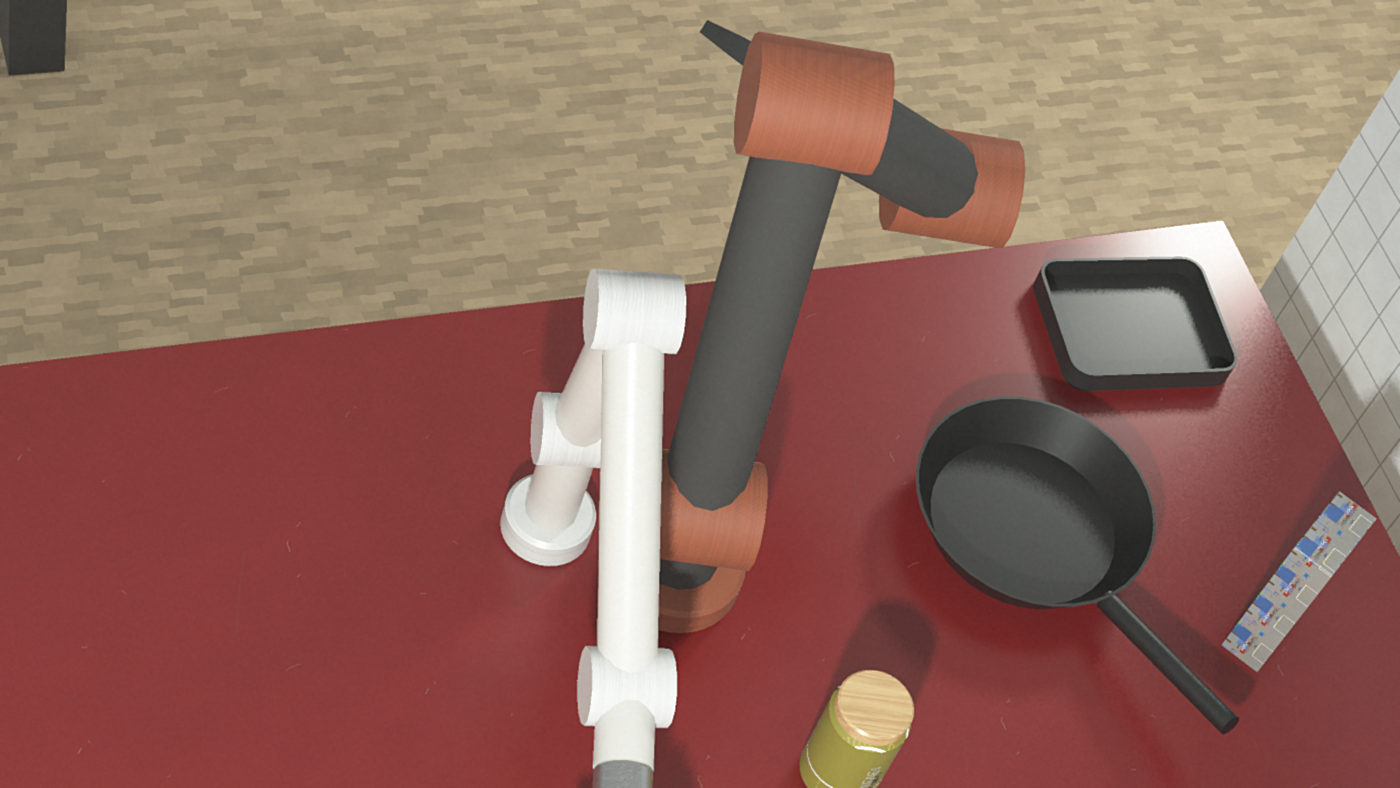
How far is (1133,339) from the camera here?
2.65 meters

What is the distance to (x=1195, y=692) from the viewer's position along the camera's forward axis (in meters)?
2.33

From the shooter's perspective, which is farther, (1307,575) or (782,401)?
(782,401)

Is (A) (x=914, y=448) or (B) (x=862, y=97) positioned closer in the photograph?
(B) (x=862, y=97)

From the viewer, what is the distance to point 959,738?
232.7 centimetres

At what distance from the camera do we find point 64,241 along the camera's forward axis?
3465 mm

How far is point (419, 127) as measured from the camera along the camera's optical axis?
12.216 feet

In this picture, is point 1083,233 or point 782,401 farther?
point 1083,233

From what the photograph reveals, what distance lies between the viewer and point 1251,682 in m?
2.44

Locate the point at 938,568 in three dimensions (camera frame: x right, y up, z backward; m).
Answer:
(0.226, -0.165, -2.433)

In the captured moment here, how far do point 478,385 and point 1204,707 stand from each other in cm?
73.7

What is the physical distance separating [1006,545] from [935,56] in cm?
172.6

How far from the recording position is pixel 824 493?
2.46m

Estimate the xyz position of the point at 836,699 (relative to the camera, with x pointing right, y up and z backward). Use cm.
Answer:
(11.6, -25.9, -218.0)

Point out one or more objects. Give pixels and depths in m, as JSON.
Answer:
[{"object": "box", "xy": [1298, 581], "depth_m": 2.338}, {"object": "jar", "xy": [858, 732], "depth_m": 2.160}]

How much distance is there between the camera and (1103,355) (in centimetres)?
263.3

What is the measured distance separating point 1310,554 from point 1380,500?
1.709 feet

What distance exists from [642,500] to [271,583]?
41.3cm
